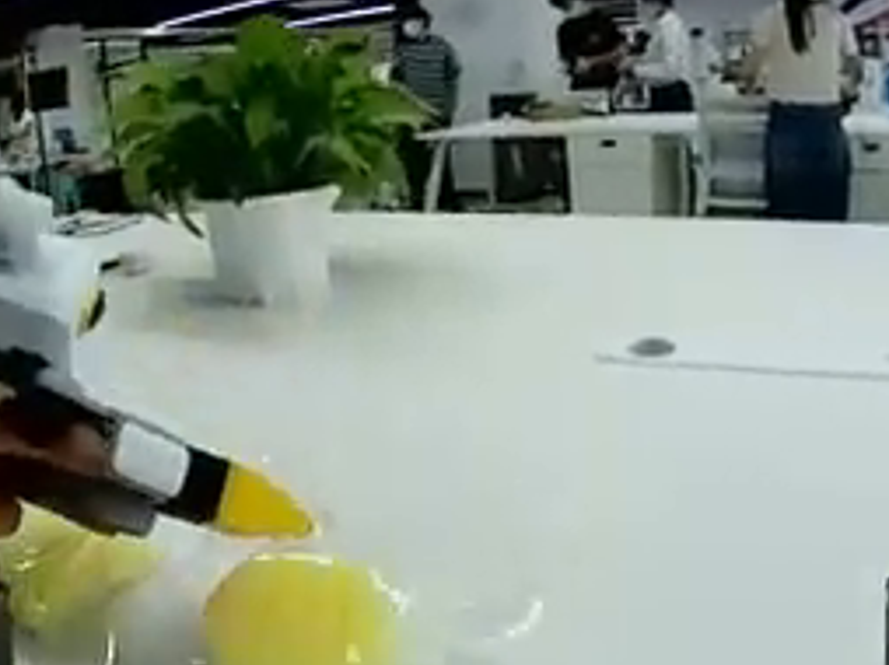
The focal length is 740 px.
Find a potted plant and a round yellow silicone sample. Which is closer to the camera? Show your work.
Potted plant: at (253, 131), depth ≈ 72.1 cm
Round yellow silicone sample: at (299, 628), depth ≈ 24.3 cm
Depths: 24.3 < 72.1
Closer to the camera: round yellow silicone sample
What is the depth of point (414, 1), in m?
5.730
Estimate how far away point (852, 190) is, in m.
2.741
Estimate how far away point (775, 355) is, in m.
0.571
